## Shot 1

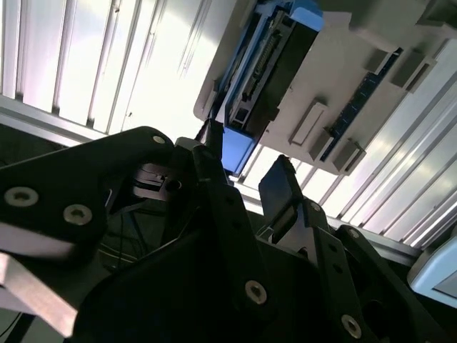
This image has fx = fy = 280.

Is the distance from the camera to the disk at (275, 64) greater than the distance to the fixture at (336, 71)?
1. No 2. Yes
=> 1
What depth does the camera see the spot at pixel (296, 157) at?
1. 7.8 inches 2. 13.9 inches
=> 2
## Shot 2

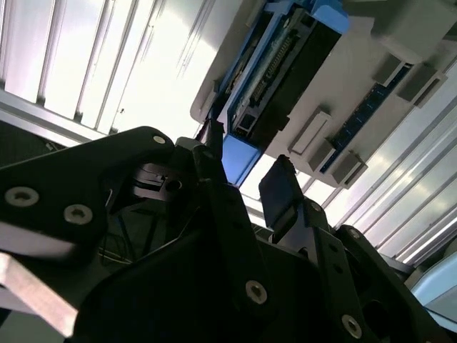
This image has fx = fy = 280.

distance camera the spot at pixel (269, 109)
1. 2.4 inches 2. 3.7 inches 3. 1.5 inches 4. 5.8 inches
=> 4
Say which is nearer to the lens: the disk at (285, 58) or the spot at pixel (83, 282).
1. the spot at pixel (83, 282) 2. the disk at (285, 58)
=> 1
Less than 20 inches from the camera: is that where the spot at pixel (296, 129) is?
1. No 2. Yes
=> 2
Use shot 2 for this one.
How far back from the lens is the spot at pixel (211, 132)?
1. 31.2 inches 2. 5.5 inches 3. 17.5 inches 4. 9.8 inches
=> 2
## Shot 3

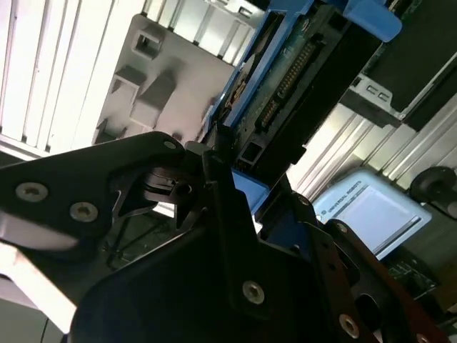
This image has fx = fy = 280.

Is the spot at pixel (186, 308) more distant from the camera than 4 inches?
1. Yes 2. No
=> 2
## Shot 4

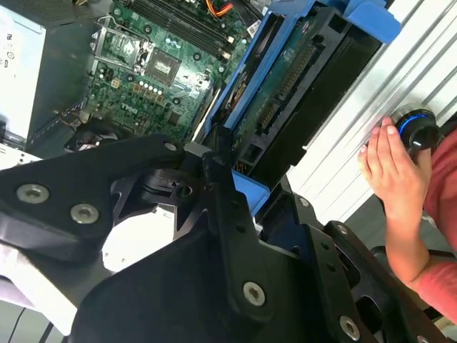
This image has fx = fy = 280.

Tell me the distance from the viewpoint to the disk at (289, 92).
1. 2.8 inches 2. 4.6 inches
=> 2
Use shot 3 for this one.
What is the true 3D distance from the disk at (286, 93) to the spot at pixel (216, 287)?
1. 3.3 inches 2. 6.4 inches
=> 1
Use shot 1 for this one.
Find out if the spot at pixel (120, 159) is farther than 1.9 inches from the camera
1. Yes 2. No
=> 1
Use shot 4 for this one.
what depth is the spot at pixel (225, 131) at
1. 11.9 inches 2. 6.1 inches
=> 2
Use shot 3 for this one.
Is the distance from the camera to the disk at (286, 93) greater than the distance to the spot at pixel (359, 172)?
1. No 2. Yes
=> 1
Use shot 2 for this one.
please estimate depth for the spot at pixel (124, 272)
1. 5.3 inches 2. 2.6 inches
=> 2
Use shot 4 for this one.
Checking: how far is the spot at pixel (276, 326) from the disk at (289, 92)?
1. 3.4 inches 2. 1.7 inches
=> 1
